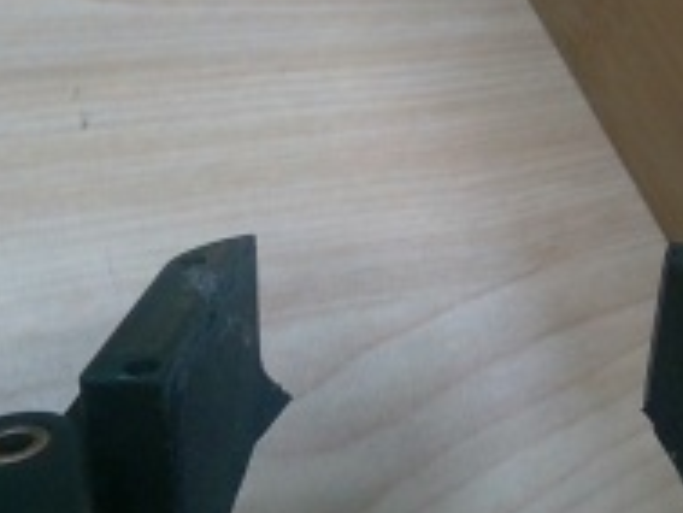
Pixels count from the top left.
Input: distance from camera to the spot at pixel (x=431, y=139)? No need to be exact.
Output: 18 cm
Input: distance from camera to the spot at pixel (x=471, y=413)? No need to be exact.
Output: 14 cm
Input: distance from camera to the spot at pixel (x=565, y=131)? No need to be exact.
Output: 18 cm
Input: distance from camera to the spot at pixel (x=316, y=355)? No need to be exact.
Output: 15 cm
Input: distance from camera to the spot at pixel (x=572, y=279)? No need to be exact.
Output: 16 cm
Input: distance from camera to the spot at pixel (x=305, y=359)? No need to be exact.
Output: 14 cm
